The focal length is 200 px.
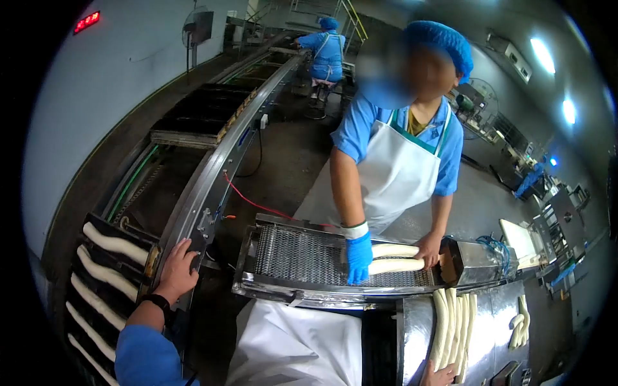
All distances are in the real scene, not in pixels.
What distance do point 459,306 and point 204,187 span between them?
1.04 m

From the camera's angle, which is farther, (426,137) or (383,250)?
(383,250)

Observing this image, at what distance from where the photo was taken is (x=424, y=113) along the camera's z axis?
49.2 cm

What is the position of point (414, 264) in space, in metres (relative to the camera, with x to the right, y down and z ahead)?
(0.332, 0.253, 0.633)

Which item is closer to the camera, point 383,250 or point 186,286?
point 186,286

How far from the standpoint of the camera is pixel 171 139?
674 mm

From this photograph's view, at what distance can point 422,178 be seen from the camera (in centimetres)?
57.1

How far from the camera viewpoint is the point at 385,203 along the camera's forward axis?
639mm

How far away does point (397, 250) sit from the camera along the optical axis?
0.68 meters

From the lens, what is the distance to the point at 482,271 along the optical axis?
0.60 m

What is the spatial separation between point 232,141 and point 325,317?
814 millimetres

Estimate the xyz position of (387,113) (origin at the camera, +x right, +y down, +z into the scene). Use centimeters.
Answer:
(17.7, -22.6, 49.3)

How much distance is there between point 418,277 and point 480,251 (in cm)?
32.8

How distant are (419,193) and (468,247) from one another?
34.5 cm

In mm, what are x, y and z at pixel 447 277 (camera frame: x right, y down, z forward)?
(490, 322, 615)

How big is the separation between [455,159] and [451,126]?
0.389 ft

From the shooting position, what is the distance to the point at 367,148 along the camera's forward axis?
0.54 metres

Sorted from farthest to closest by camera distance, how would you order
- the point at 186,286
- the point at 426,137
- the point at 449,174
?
1. the point at 449,174
2. the point at 426,137
3. the point at 186,286

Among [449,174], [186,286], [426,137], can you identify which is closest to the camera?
[186,286]

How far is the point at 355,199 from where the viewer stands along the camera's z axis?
0.54 metres

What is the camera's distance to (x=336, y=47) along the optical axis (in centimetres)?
205.9

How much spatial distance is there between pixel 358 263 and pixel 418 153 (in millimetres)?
366
